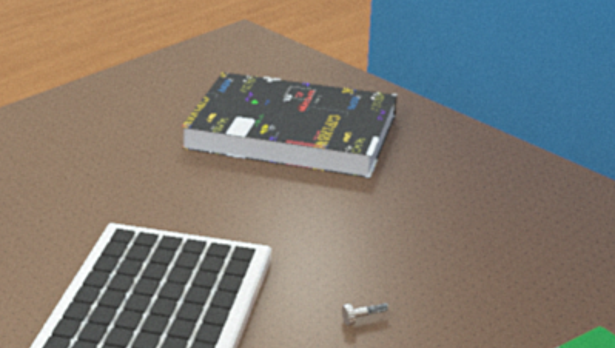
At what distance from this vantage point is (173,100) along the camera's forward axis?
103.9cm

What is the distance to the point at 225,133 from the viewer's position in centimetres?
94.0

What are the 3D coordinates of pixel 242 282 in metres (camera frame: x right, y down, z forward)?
(-0.046, 0.078, 0.770)

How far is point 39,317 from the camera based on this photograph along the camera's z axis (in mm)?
751

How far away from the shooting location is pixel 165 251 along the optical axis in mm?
796

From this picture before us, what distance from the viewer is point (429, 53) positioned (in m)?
1.341

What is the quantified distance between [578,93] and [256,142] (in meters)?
0.433

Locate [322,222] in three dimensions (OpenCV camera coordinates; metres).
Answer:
(0.012, 0.039, 0.866)

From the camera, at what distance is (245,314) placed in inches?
29.41

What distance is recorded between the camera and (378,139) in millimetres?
939

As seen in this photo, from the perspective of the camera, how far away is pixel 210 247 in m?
0.803
